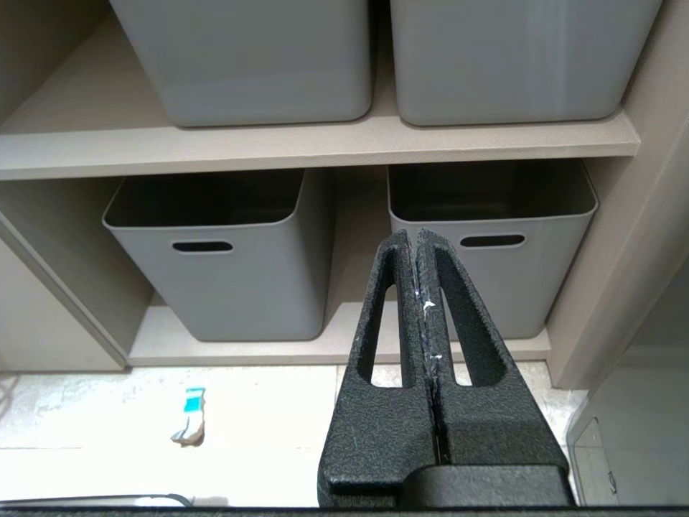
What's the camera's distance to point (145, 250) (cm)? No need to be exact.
64 cm.

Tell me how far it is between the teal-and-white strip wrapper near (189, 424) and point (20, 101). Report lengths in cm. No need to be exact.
52 cm.

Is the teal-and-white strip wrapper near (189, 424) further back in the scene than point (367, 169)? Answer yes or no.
No.

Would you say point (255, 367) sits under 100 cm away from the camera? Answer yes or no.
Yes.

